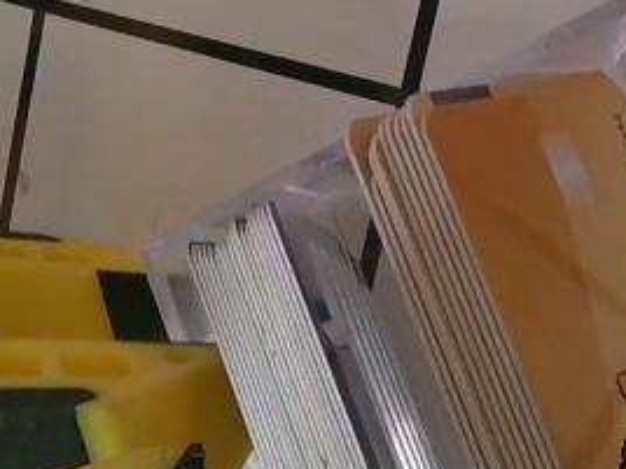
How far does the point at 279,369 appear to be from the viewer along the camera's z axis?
0.448ft

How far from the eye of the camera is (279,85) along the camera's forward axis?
0.20m

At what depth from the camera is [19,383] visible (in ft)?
0.43

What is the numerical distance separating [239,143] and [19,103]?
6.5 centimetres

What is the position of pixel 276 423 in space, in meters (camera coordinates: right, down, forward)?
(-0.005, 0.027, 0.137)

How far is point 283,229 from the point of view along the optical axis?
5.37 inches

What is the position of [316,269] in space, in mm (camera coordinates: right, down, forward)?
(1, 5, 136)

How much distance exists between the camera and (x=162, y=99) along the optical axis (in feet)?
0.69

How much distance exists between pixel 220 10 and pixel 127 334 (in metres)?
0.07

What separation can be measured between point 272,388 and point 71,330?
6.5cm

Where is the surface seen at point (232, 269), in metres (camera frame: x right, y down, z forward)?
(-0.012, 0.005, 0.139)

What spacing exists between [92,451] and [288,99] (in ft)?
0.31

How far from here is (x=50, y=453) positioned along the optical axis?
0.405ft

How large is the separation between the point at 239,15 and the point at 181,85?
0.86 inches

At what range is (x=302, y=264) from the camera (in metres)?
0.14

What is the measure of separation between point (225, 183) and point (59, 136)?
49 millimetres

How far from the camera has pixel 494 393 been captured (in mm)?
107

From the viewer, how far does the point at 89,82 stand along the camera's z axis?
22.2 centimetres
